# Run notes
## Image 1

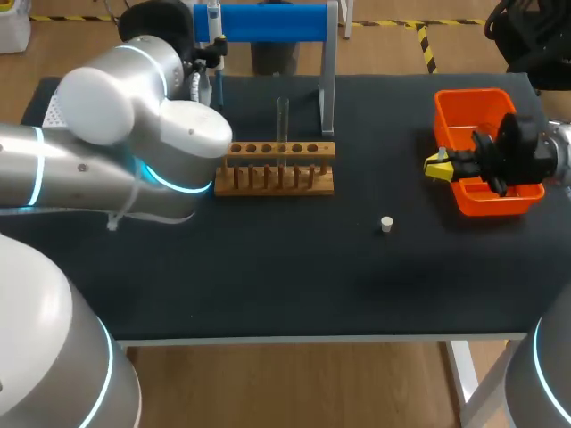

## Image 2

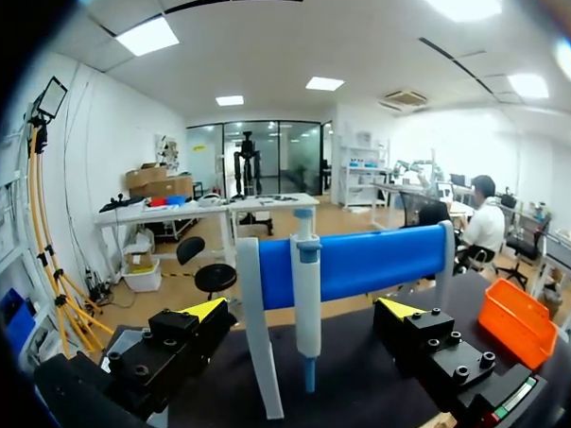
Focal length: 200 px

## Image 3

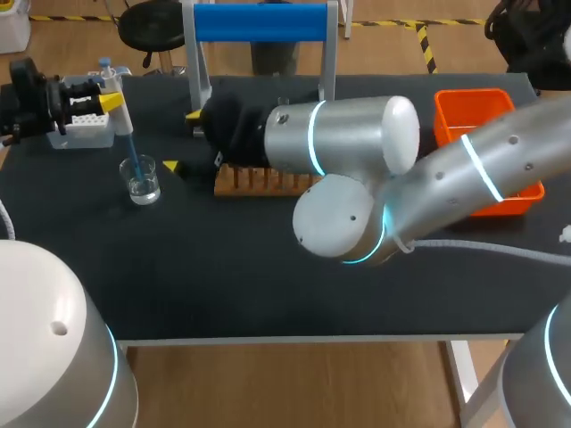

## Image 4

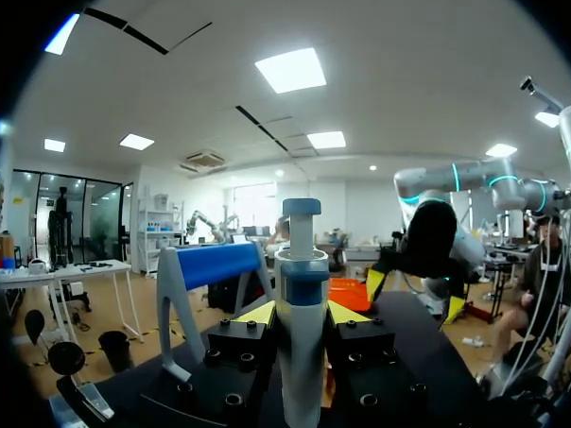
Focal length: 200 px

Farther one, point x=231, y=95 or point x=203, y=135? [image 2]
point x=203, y=135
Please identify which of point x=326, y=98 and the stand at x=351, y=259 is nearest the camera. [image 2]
the stand at x=351, y=259
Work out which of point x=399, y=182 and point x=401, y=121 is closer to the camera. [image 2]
point x=399, y=182
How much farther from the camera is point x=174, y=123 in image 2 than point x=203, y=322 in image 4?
2.22 m
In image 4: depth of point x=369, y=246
3.50 m
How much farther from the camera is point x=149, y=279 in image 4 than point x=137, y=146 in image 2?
0.69 m
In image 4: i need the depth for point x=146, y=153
3.33 m
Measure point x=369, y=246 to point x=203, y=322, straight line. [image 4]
3.04 m
